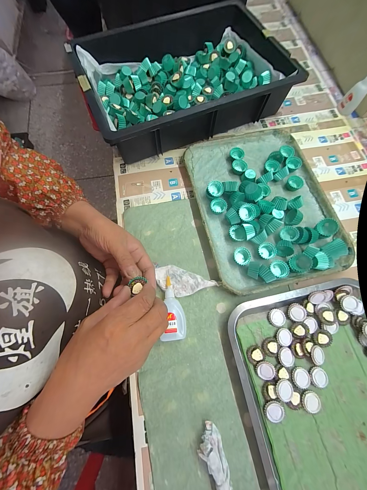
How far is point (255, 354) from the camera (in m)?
0.296
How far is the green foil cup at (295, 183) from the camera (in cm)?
39.4
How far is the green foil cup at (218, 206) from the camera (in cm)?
37.6
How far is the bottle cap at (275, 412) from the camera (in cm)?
27.5
